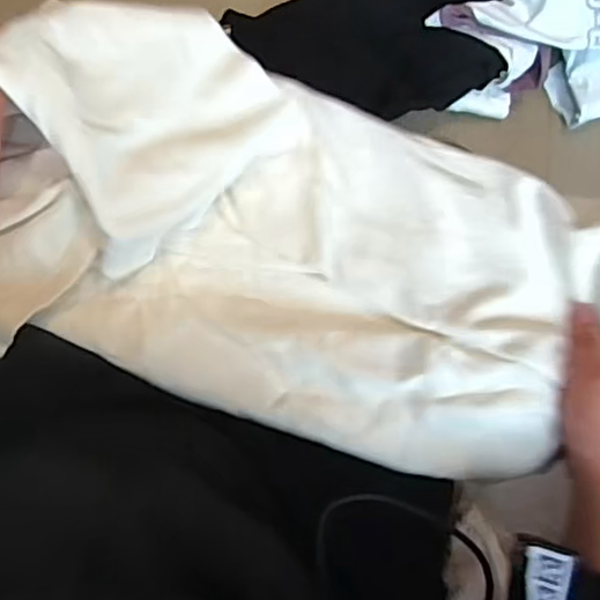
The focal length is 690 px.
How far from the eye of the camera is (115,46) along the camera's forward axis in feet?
1.45

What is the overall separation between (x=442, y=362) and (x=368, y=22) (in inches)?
28.03

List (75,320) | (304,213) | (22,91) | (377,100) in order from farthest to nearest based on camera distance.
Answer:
(377,100) > (304,213) > (75,320) > (22,91)

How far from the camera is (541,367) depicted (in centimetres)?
49.6

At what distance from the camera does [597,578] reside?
1.500 feet

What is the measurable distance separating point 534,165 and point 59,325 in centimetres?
94.7

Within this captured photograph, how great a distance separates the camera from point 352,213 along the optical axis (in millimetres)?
516

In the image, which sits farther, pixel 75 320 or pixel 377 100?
pixel 377 100

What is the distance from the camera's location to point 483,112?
1113 mm

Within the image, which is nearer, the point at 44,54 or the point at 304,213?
the point at 44,54

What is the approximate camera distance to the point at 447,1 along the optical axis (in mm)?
1037

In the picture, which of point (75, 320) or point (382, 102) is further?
point (382, 102)

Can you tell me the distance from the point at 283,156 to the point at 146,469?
0.24 metres

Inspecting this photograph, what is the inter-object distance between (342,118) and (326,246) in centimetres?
10.3

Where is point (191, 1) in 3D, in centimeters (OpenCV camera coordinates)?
(-16.8, -46.2, 102.4)

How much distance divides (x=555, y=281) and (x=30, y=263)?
1.222 feet

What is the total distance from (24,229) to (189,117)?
13.3 centimetres

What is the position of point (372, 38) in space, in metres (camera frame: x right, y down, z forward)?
(0.112, -0.401, 1.038)

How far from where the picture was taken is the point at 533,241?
51.6 cm

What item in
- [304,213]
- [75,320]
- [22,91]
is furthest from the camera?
[304,213]

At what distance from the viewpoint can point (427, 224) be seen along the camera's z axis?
51.4 centimetres

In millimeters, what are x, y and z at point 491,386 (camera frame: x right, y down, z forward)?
(132, 59, 494)

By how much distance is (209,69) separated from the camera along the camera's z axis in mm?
469
